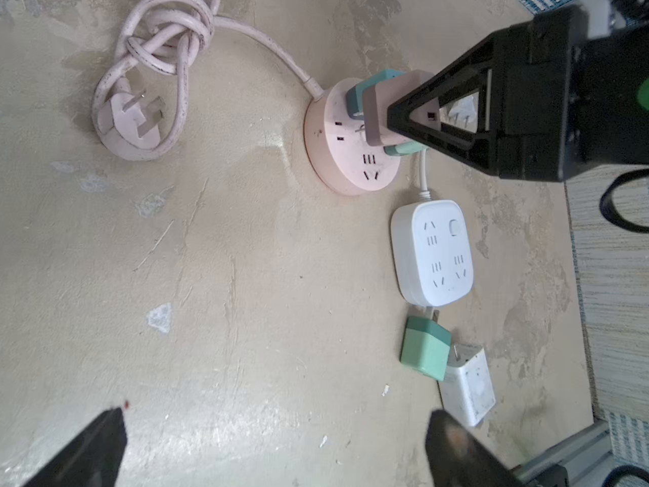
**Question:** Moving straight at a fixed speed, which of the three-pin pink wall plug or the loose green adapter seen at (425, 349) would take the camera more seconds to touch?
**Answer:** the loose green adapter

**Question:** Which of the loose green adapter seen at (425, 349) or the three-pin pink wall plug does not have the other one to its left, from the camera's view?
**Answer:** the three-pin pink wall plug

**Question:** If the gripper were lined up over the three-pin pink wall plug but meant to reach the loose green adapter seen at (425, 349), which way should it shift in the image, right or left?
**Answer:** right

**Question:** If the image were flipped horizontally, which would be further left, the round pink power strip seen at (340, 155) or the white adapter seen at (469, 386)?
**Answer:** the white adapter

